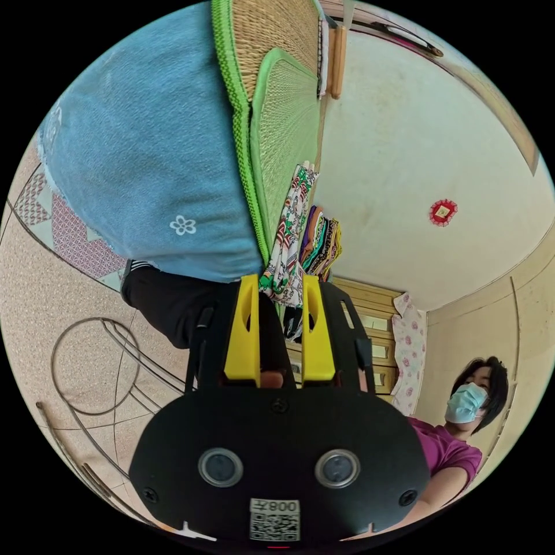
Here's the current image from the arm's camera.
> Okay, the surface at (158, 310) versus the surface at (383, 254): which one's closer to the camera?
the surface at (158, 310)
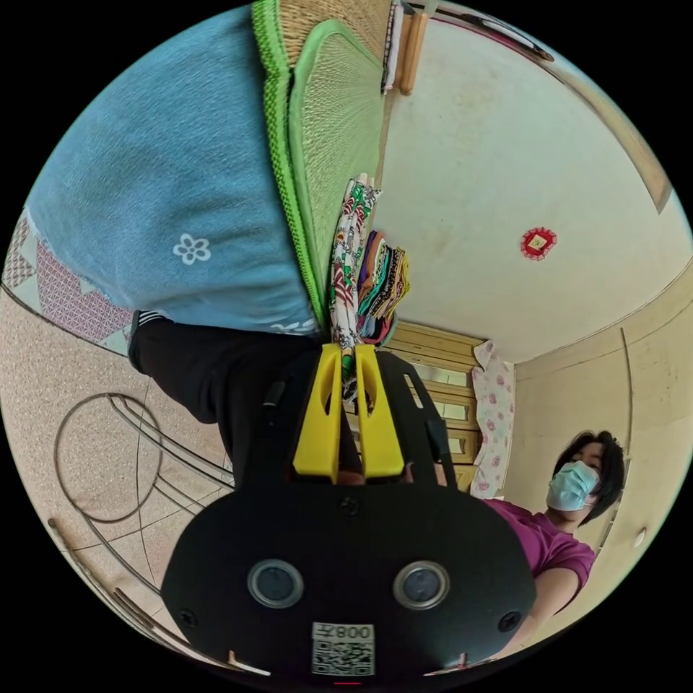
> Okay, the surface at (301, 294) versus the surface at (227, 276): which one's closer to the camera?
the surface at (227, 276)
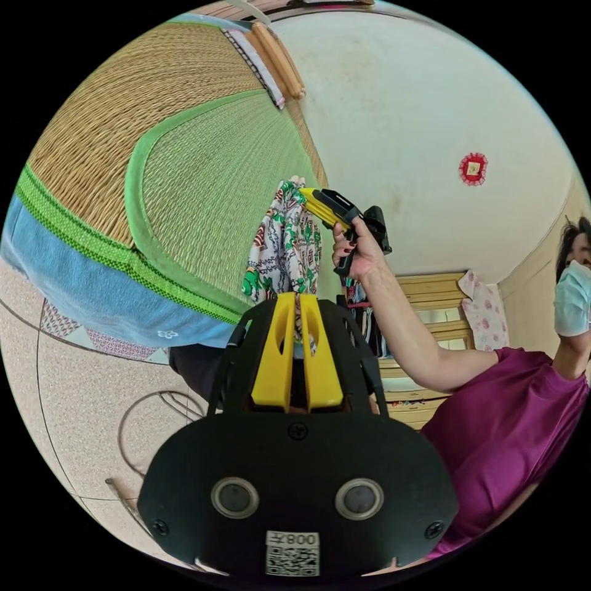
> Okay, the surface at (339, 165) versus the surface at (173, 305): which one's closer to the camera?
the surface at (173, 305)
